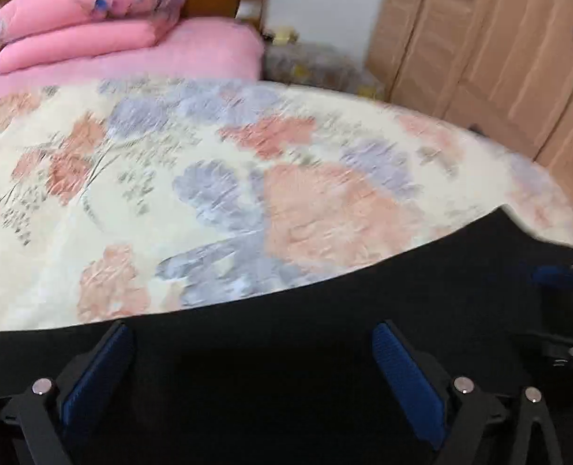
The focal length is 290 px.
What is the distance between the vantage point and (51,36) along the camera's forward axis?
0.510m

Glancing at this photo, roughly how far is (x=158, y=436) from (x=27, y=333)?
0.249 feet

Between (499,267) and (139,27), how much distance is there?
0.973 metres

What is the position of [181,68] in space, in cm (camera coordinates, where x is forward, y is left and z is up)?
(57.1, 23.6, 39.5)

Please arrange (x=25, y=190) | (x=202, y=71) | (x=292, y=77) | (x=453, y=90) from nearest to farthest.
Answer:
1. (x=25, y=190)
2. (x=202, y=71)
3. (x=453, y=90)
4. (x=292, y=77)

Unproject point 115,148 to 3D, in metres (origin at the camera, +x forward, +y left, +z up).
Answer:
(0.192, 0.133, 0.069)

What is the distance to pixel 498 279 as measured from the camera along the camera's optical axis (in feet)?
0.477

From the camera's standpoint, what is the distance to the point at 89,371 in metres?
0.063

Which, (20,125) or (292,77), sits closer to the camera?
(20,125)

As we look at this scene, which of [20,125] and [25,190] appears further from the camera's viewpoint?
[20,125]

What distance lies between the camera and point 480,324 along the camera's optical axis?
0.407 feet

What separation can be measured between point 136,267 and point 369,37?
1.709m

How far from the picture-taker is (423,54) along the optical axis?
90.2cm

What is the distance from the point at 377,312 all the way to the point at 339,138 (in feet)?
0.604

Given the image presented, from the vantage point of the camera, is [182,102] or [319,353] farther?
[182,102]

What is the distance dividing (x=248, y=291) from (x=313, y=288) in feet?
0.114

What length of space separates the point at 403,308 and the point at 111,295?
0.141 meters

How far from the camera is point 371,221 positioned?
0.630 ft

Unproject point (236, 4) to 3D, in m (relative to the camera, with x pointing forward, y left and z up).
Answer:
(0.985, 0.185, 1.034)

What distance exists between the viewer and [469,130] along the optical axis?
0.738 meters

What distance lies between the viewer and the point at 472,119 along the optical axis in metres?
0.718

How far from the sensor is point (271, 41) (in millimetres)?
1159

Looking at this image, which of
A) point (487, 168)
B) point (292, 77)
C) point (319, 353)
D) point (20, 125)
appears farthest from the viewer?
point (292, 77)
